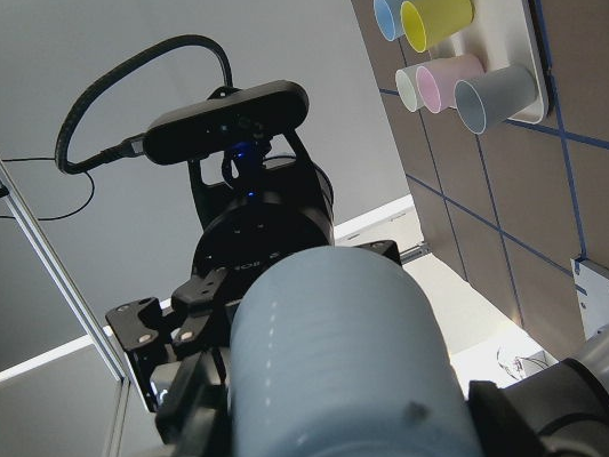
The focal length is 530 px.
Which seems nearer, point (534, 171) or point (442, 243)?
point (534, 171)

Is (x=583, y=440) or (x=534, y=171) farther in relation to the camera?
(x=534, y=171)

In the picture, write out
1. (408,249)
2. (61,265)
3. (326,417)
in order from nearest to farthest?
(326,417)
(61,265)
(408,249)

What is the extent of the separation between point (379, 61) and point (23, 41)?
54.32 inches

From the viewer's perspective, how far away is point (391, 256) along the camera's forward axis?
0.215 metres

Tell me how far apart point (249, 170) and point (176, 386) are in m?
0.154

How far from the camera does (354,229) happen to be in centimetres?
233.3

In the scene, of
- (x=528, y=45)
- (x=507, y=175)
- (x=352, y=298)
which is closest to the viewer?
(x=352, y=298)

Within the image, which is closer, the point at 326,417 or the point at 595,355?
the point at 326,417

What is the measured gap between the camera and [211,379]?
0.594 feet

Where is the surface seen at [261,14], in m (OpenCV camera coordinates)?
(-0.162, -0.797, 1.941)

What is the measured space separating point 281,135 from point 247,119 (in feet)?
0.115

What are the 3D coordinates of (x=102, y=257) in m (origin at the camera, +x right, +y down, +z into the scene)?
(-0.841, 0.121, 2.214)

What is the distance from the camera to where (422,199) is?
140.6cm

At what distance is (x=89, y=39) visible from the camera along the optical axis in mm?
1908

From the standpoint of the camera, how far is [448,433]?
0.376 ft

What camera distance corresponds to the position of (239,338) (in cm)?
16.1

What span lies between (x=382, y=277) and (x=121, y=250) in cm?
219.2

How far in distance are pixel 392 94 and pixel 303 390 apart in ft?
3.991

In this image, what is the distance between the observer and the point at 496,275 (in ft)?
3.674

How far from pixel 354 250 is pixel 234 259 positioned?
101mm

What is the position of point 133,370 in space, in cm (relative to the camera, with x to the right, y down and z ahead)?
(-6.3, 5.2, 19.6)

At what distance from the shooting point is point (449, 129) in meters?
1.019
